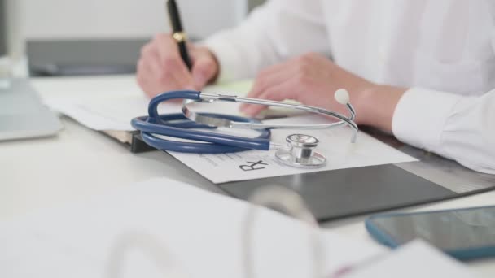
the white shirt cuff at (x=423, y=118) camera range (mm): 831
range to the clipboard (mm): 719
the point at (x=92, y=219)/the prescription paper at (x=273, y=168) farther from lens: prescription paper at (x=273, y=168)
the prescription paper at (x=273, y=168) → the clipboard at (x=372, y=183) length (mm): 87
